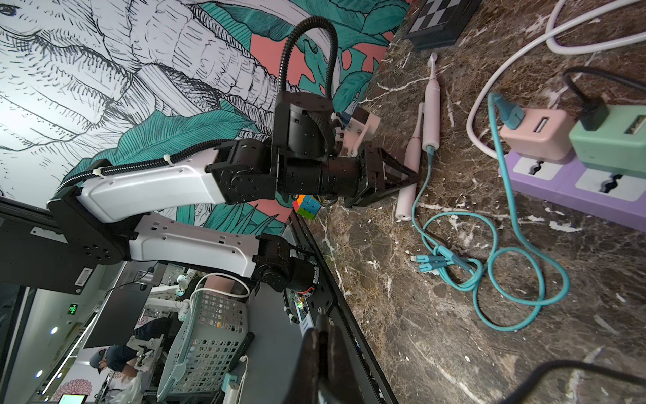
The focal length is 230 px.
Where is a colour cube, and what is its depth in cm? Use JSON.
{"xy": [307, 204], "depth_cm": 60.3}
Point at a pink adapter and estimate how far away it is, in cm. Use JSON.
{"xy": [535, 135], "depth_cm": 18.3}
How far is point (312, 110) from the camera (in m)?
0.253
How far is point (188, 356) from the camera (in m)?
0.623
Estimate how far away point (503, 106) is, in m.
0.182
